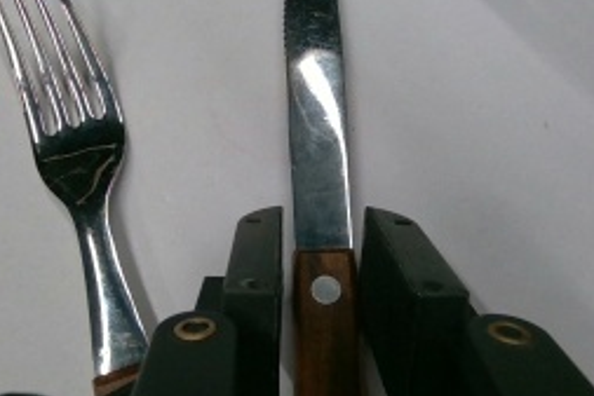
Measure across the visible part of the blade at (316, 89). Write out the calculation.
Real size ≈ 1.3 cm
Opposite edges: (289, 91), (340, 88)
Size in the image = √((340 − 289)² + (91 − 88)²) = 51 px
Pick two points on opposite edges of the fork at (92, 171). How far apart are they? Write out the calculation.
Real size ≈ 1.9 cm
Opposite edges: (46, 184), (121, 164)
Size in the image = √((121 − 46)² + (184 − 164)²) = 78 px
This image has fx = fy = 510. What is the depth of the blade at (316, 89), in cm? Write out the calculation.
Distance = focal length × real size ÷ size in the image = 510 × 1.3 ÷ 51 = 13.0 cm
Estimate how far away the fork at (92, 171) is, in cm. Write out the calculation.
Distance = focal length × real size ÷ size in the image = 510 × 1.9 ÷ 78 = 12.4 cm
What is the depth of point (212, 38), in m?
0.141
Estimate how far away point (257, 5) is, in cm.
14.4
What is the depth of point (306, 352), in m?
0.084
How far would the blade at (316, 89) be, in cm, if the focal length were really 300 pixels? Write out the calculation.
Distance = focal length × real size ÷ size in the image = 300 × 1.3 ÷ 51 = 7.6 cm
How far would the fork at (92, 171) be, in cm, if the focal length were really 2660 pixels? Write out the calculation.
Distance = focal length × real size ÷ size in the image = 2660 × 1.9 ÷ 78 = 64.8 cm
